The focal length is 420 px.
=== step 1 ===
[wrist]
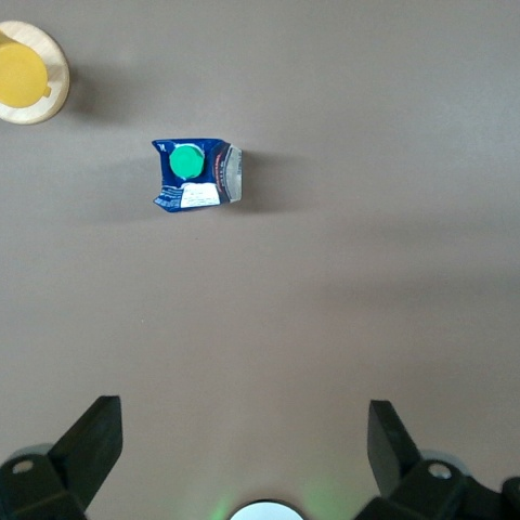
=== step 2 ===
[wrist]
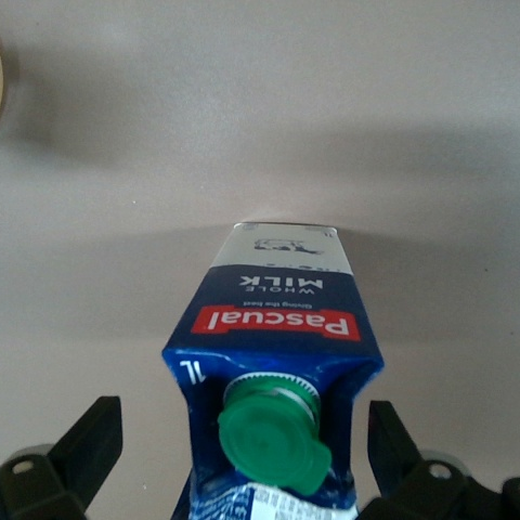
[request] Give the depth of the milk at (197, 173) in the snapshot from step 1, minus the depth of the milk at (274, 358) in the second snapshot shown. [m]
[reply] 0.273 meters.
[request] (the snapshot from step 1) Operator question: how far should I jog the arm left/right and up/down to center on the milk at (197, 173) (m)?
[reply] 0.062 meters to the left, then 0.128 meters up.
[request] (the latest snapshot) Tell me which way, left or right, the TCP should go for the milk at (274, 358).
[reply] Right.
